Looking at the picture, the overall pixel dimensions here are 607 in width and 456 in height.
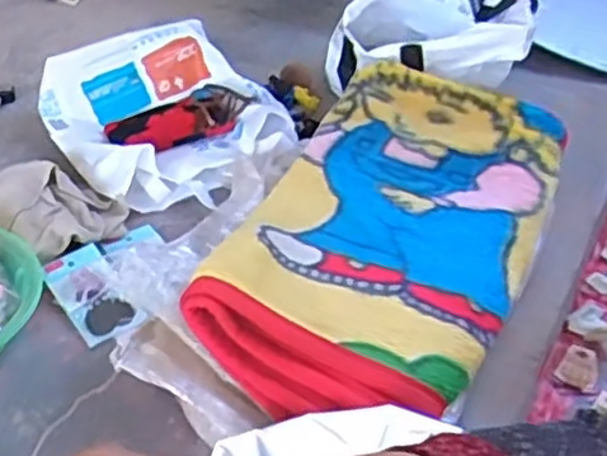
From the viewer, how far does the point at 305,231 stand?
92.0 cm

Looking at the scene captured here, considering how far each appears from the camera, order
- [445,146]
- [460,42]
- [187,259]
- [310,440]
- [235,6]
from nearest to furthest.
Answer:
[310,440], [187,259], [445,146], [460,42], [235,6]

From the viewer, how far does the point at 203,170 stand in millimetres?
1094

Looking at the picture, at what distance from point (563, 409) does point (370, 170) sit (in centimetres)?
40.5

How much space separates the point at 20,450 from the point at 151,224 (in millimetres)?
374

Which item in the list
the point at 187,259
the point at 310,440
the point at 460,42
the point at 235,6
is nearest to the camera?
the point at 310,440

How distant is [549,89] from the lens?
1.417m

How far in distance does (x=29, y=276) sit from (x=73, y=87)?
17.15 inches

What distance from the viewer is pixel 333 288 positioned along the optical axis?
84.7cm

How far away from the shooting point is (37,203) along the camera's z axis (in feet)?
3.215

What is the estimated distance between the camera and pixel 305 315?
31.52 inches

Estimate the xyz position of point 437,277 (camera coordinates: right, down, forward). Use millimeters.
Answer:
(134, 51, 889)

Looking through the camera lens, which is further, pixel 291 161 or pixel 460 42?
pixel 460 42

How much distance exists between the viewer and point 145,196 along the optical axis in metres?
1.072

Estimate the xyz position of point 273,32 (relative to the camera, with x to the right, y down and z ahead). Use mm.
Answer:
(-59, -369, 1546)

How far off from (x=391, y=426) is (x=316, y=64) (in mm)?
931

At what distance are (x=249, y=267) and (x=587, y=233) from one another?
51.4 cm

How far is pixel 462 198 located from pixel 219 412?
414 millimetres

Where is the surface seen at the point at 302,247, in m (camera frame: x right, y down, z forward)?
(-0.003, 0.020, 0.893)

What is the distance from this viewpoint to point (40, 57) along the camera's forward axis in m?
1.401

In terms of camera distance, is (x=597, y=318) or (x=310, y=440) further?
(x=597, y=318)

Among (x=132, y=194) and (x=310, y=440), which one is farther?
(x=132, y=194)

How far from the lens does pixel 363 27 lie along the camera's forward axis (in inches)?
53.43
